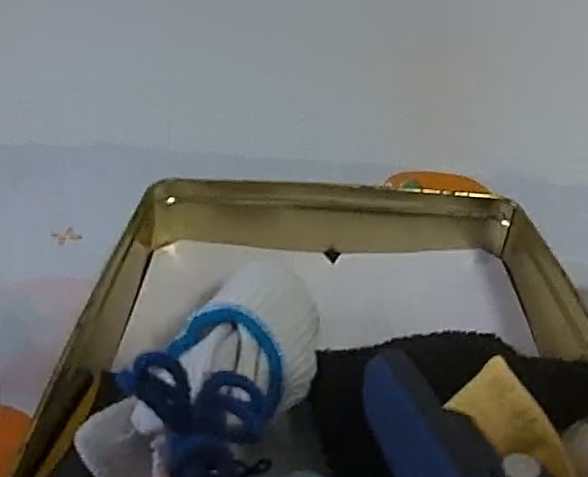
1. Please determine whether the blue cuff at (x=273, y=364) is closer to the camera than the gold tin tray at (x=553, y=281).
Yes.
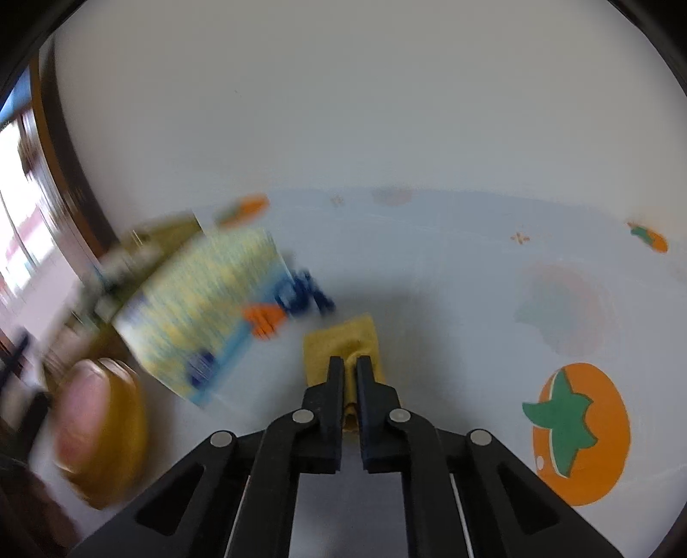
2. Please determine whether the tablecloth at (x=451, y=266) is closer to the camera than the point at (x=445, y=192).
Yes.
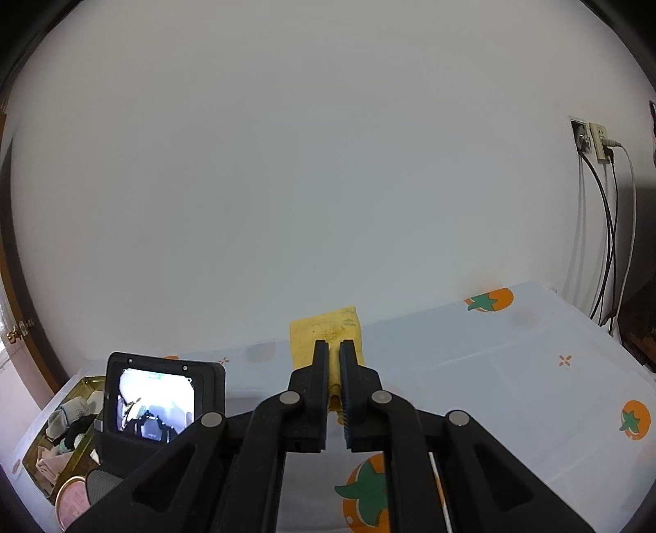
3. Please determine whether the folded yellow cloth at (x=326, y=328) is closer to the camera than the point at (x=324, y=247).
Yes.
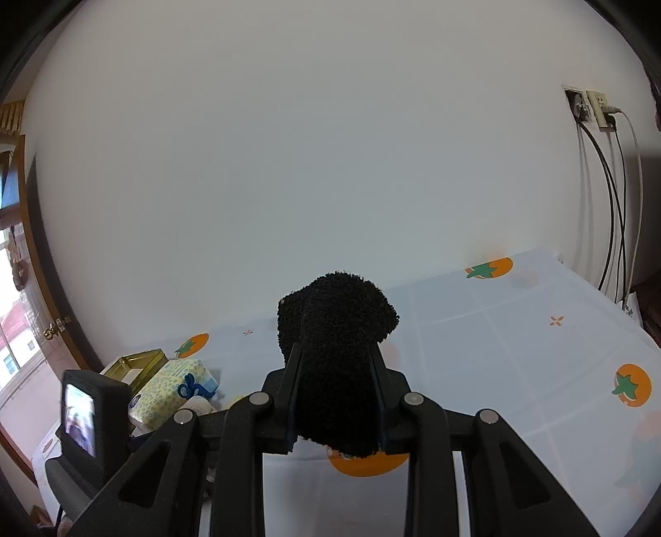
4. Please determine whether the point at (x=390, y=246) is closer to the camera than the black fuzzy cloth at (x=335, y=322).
No.
